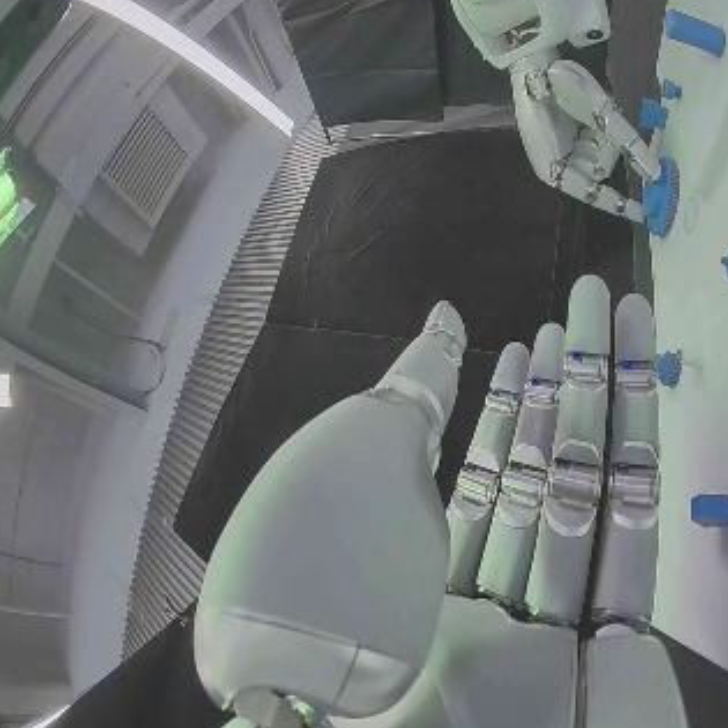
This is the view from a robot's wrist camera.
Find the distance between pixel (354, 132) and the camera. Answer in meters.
1.398
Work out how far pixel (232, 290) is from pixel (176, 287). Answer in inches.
20.4
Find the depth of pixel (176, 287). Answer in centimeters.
173.9
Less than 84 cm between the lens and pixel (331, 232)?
Nope.
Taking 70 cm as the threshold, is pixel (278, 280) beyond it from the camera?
Yep.
